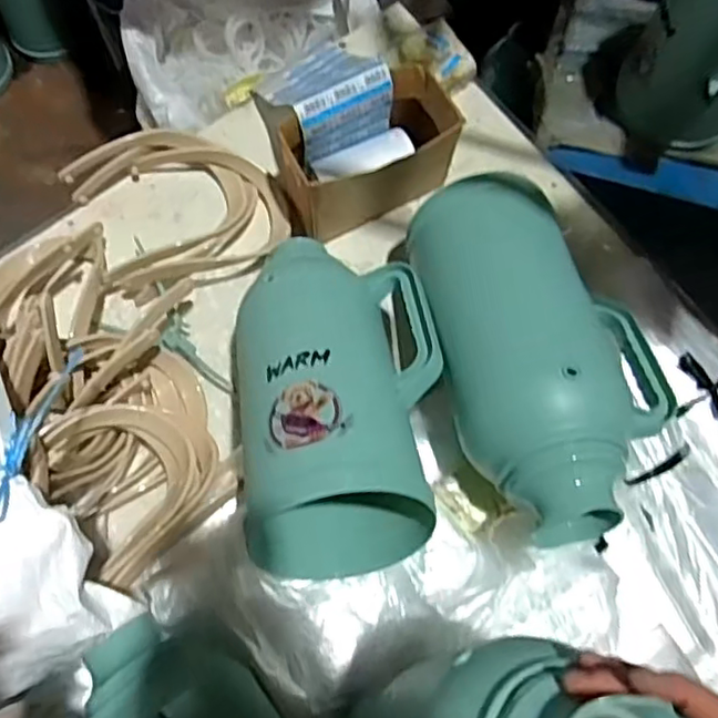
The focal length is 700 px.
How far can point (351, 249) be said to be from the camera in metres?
0.828

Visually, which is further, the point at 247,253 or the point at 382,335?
the point at 247,253

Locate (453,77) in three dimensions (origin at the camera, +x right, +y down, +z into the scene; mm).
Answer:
(117, -348, 903)

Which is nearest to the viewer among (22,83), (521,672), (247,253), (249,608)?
(521,672)

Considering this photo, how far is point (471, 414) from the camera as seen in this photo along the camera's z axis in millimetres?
628

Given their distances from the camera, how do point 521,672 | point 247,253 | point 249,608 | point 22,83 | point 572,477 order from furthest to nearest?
1. point 22,83
2. point 247,253
3. point 249,608
4. point 572,477
5. point 521,672

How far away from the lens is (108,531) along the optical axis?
2.449ft

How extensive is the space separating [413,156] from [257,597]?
19.06 inches

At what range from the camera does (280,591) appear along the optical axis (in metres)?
0.644

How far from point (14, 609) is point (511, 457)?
406mm

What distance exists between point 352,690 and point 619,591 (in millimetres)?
266

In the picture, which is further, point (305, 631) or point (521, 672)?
point (305, 631)

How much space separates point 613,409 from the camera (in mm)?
600

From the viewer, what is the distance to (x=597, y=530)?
1.925 ft

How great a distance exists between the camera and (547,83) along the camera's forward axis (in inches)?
37.55

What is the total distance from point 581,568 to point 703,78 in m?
0.542

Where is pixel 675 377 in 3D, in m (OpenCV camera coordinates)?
(0.342, 0.023, 0.779)

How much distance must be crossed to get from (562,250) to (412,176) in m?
0.215

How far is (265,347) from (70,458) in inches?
9.72

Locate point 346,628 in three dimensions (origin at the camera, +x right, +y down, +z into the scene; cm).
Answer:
(-1.3, 25.4, 64.5)

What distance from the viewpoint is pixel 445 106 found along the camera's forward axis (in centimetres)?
76.4

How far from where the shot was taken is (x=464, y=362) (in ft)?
2.114

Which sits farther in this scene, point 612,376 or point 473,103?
point 473,103
